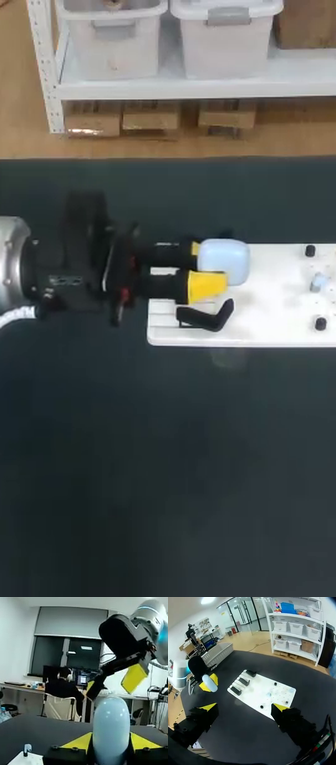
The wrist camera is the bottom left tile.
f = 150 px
> Please tell me the depth of point (145, 623) as seen from the camera. Roughly is fine. Don't use digits.
Thirty-one centimetres.
> Assess if point (72, 633) is at a larger distance from the camera than the case located at (110, 730). Reply YES or NO.
YES.
> Can you tell if point (52, 633) is more than 100 centimetres away from the camera? Reply YES or NO.
YES.
> How far apart are the case located at (110, 730) and point (94, 660) in real space, point to point? Roughly is fine. Don't use digits.
Three hundred two centimetres.
